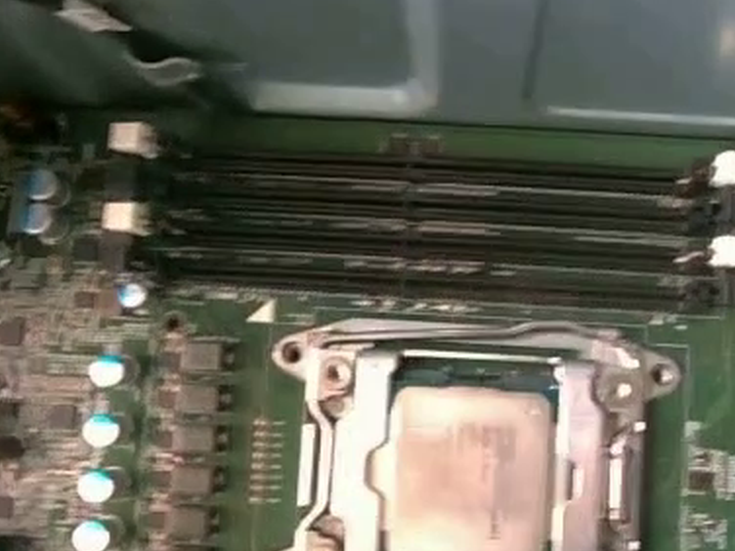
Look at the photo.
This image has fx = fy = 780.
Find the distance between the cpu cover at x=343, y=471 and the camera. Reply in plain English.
Roughly 0.188 m.
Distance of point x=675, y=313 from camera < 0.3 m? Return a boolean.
true
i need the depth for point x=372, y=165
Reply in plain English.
Its depth is about 0.206 m.
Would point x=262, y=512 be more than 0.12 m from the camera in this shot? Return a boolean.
true
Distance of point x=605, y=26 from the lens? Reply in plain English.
The camera is 0.156 m from point x=605, y=26.
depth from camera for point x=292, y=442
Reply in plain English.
About 0.197 m.
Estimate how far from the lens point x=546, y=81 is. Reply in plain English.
I'd say 0.183 m.
